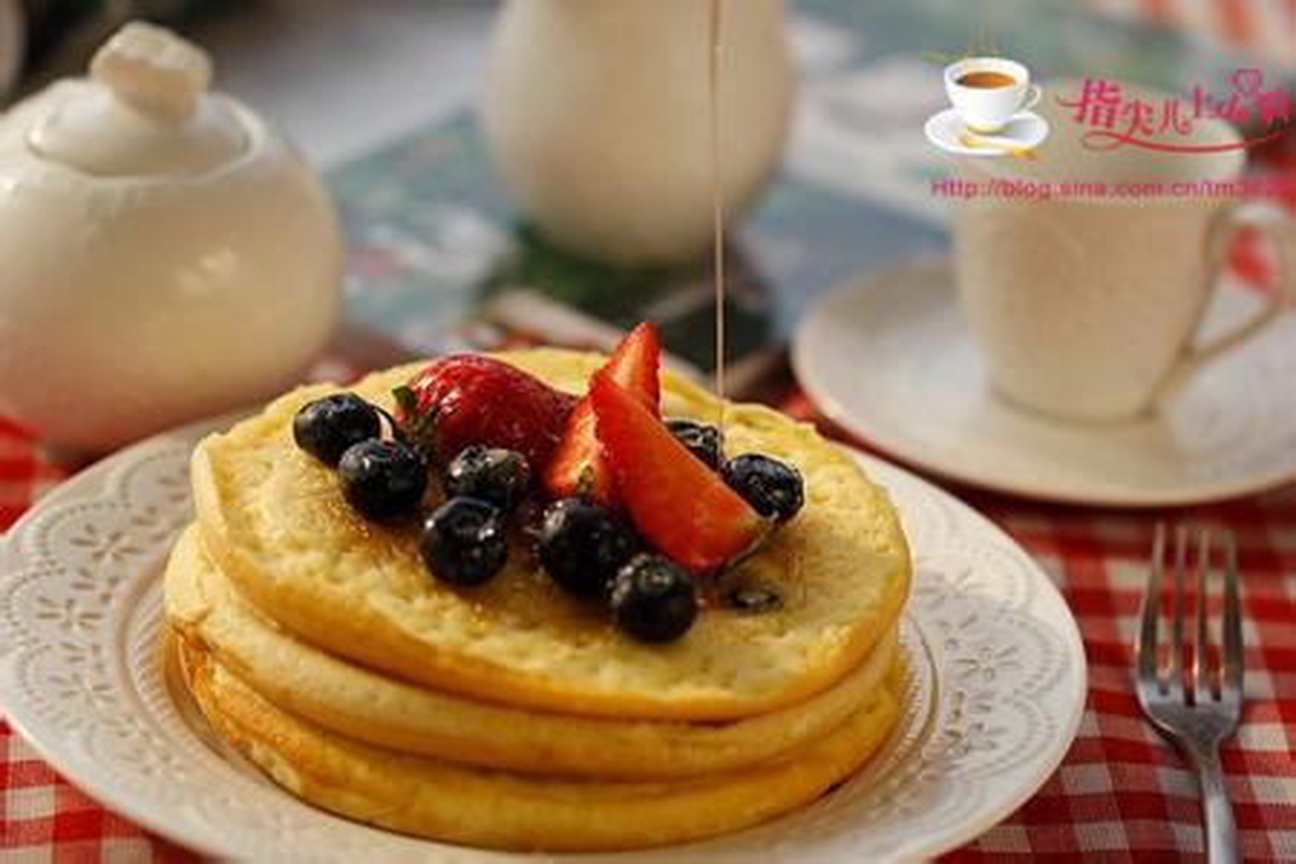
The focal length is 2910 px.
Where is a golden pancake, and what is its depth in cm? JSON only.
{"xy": [476, 718], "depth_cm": 48.2}
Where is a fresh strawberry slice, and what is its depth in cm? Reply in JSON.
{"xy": [669, 485], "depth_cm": 50.6}
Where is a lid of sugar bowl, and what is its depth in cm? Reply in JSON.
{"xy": [136, 113], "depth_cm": 61.2}
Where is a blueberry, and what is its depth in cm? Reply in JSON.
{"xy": [583, 545], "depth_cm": 49.5}
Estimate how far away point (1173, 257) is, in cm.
65.0
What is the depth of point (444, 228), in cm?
76.4
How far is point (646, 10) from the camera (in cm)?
70.9
